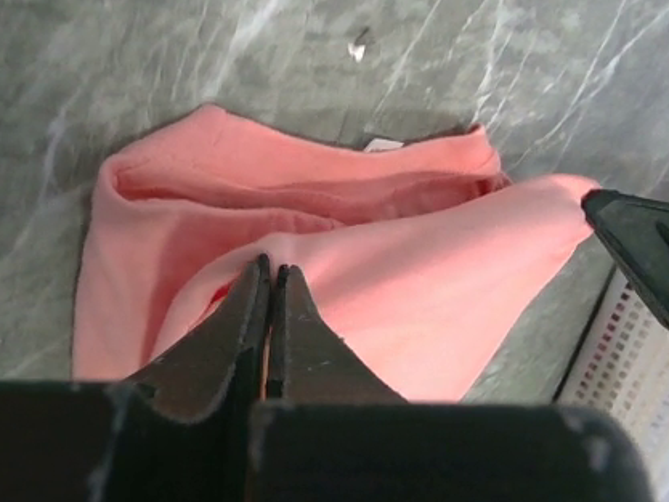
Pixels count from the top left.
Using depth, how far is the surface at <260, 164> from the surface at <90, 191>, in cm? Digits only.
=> 5.6
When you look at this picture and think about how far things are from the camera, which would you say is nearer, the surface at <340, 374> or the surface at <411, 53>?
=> surface at <340, 374>
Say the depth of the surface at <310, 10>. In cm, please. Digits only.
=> 19.9
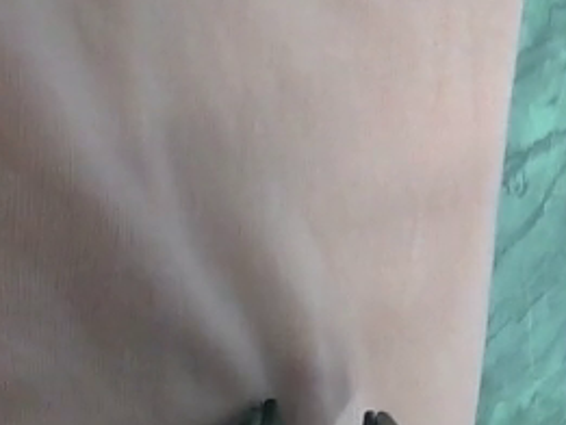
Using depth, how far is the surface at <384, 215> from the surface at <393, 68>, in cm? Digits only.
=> 2.6
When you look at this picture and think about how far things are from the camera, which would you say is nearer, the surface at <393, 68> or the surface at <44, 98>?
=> surface at <44, 98>
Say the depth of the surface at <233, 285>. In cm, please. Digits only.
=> 13.4
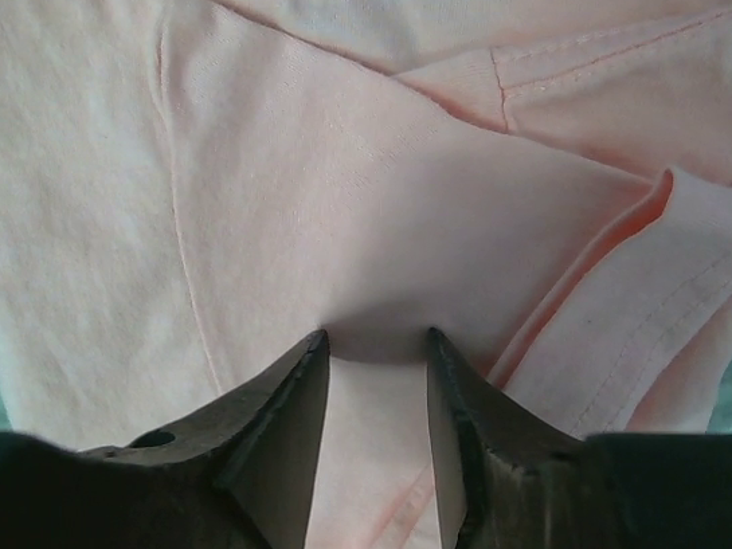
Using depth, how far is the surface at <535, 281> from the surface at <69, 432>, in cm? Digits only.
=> 17.4
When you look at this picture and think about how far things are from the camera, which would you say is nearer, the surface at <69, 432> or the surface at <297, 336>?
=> surface at <297, 336>
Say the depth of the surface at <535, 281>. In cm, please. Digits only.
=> 13.5
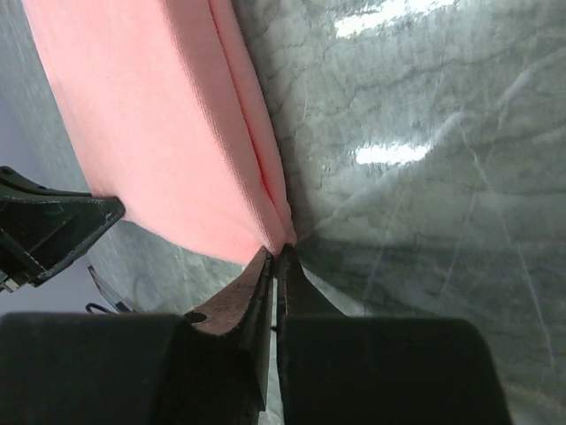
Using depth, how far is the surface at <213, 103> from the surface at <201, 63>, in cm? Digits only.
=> 1.3
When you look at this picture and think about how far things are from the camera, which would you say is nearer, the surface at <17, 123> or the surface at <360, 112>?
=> surface at <360, 112>
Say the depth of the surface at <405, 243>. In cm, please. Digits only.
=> 10.5
